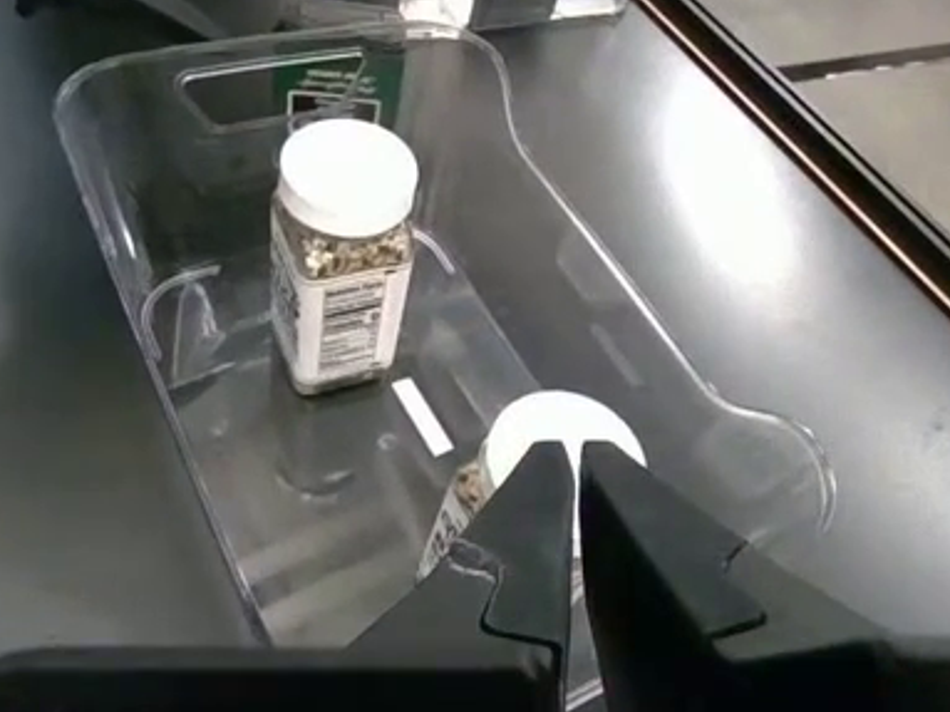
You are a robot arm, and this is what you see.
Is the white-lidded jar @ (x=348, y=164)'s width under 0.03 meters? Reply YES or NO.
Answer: NO.
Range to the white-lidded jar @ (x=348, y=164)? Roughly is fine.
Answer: It's 0.27 meters away.
